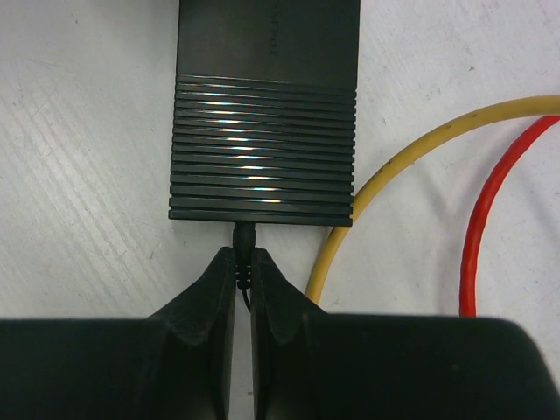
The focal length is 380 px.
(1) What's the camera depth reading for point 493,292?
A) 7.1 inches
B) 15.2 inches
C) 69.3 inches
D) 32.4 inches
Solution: A)
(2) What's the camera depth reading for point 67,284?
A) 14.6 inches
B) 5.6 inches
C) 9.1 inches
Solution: B)
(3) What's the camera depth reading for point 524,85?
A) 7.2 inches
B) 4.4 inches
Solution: A)
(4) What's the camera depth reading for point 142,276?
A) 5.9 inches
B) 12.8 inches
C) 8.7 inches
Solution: A)
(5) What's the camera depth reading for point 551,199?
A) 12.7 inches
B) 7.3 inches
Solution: B)
